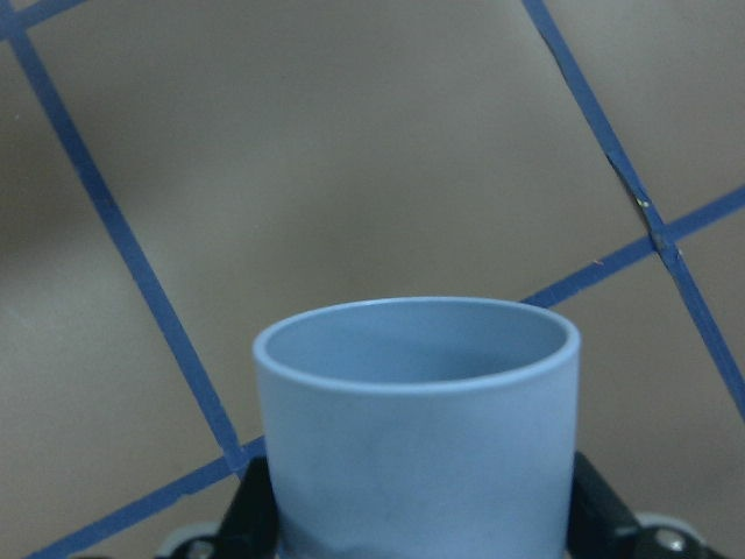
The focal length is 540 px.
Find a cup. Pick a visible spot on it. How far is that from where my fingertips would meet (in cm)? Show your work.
Where the fingertips would meet: at (415, 476), depth: about 16.0 cm
Cup: at (416, 443), depth: about 11.0 cm
Forward = object depth - fingertip depth = 11.0 - 16.0 = -5.0 cm
Right of the fingertips: about -0.4 cm
Down from the fingertips: about -2.5 cm
Distance = sqrt(forward^2 + right^2 + down^2) = sqrt((-5.0)^2 + (-0.4)^2 + (-2.5)^2) = 5.6 cm
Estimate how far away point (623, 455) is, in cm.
27.2
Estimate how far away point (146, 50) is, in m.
0.264
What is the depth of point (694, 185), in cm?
28.0
